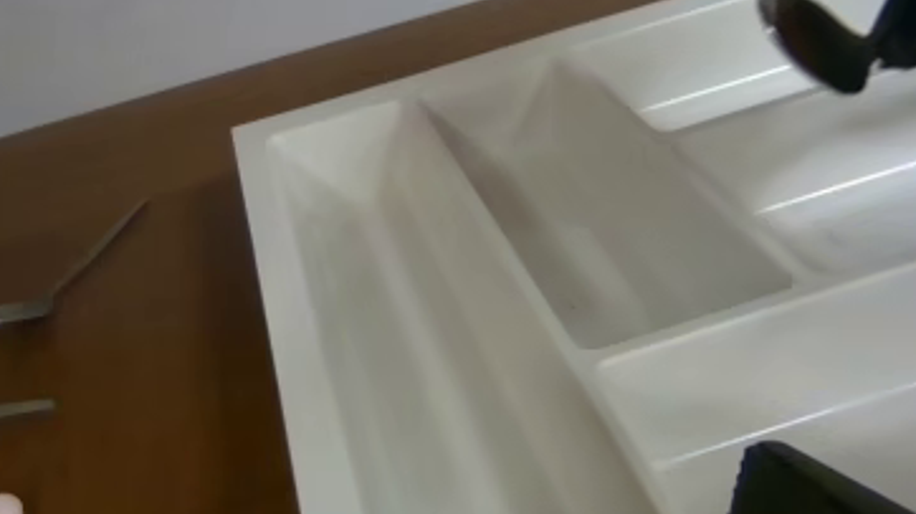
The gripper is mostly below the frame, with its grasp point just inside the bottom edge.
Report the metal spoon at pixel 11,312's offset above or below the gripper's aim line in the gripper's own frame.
You'd move 16.6 cm down.

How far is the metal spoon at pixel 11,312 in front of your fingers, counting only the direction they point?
Approximately 28.3 cm.

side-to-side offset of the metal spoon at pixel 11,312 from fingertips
Something like 17.5 cm left.

